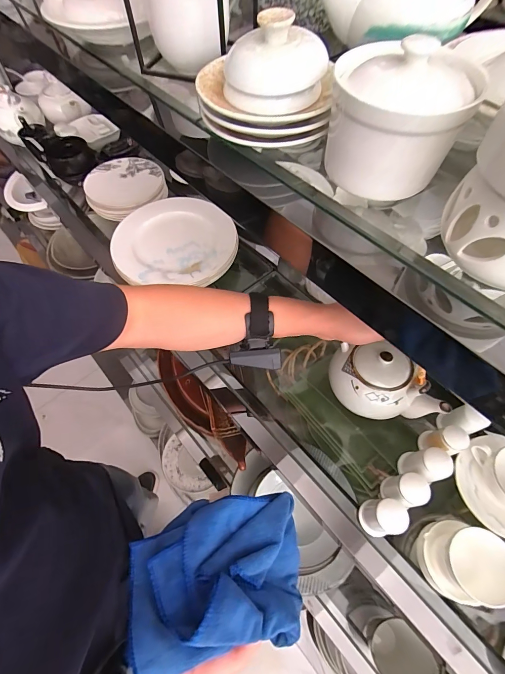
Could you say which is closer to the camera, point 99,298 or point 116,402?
point 99,298

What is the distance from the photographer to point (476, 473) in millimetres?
491

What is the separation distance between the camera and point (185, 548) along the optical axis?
15.50 inches

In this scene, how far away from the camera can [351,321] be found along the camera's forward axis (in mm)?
389

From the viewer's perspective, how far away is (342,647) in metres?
0.682

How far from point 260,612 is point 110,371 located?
1.154 meters

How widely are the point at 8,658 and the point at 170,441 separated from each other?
1030 millimetres

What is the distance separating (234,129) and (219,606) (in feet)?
1.547

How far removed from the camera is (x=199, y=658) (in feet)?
1.035

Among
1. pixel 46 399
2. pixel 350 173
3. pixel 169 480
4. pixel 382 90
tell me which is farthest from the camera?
pixel 46 399

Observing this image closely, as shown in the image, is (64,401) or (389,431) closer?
(389,431)

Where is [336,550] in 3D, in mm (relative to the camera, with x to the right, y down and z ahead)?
(165, 423, 633)

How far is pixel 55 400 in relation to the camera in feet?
5.044

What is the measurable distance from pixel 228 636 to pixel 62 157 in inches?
40.02

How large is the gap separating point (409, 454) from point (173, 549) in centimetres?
37.2

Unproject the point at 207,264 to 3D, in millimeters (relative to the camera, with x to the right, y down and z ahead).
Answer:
(-91, -146, 644)

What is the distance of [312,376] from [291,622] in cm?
55.2

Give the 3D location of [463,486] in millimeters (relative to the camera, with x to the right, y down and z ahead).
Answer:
(324, 231, 501)

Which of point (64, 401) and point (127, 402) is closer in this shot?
point (127, 402)

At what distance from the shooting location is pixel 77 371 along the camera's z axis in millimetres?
1615

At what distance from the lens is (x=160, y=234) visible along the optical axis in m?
0.714

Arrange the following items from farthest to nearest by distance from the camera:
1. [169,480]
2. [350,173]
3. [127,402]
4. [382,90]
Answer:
[127,402] → [169,480] → [350,173] → [382,90]

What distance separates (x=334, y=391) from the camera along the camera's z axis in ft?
1.720
